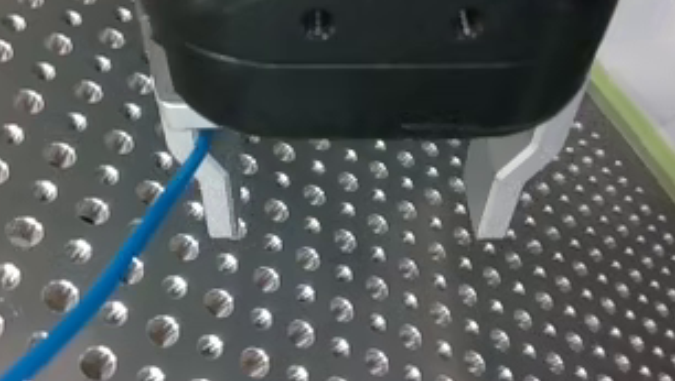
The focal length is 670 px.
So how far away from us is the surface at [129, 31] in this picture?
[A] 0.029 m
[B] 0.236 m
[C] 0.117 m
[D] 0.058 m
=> B
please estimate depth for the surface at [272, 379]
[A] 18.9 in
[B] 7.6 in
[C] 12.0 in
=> B
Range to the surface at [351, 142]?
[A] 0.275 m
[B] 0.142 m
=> A
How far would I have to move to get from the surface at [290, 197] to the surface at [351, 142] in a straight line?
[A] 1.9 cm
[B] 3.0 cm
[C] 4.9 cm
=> C
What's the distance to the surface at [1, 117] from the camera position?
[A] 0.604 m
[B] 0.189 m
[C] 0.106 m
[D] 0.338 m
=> B
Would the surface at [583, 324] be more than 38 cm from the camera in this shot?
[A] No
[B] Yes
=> A
